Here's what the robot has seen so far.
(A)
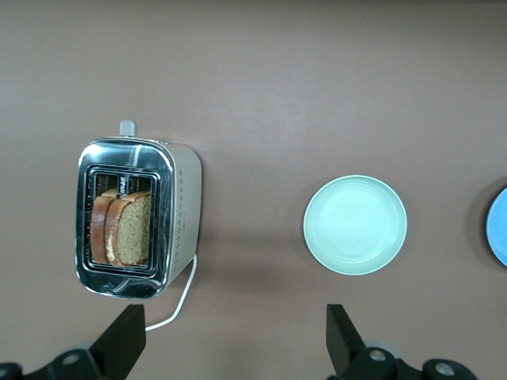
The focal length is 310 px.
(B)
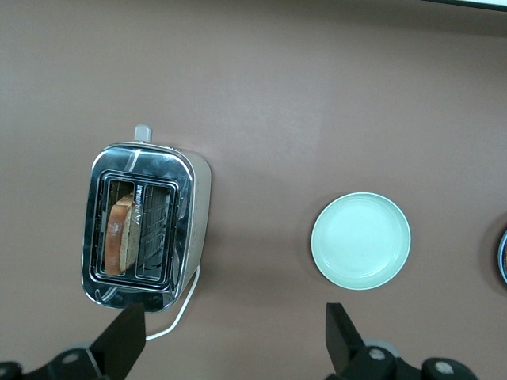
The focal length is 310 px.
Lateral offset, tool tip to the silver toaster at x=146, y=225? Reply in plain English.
It comes to 0.155 meters to the left.
